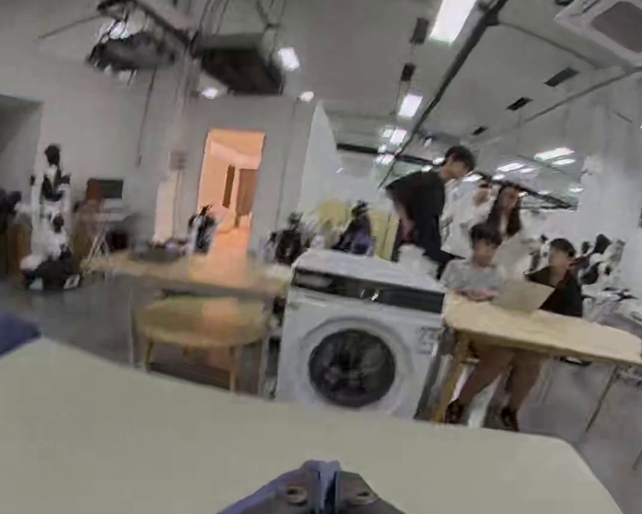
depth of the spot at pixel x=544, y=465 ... 61 centimetres
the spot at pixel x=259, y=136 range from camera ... 618 centimetres
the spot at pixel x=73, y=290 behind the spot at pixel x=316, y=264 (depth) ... 185 centimetres
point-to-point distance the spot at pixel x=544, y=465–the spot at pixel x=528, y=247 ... 229 centimetres
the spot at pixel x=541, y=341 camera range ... 117 centimetres
